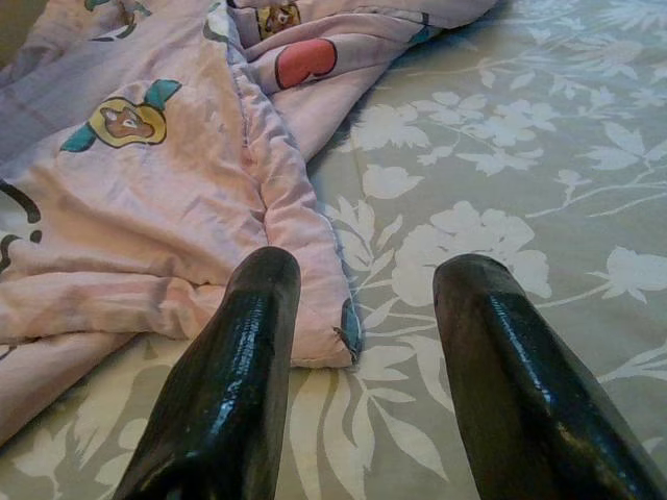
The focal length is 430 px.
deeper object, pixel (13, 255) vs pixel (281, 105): Pixel (281, 105)
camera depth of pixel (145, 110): 400 mm
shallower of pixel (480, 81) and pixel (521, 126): Pixel (521, 126)
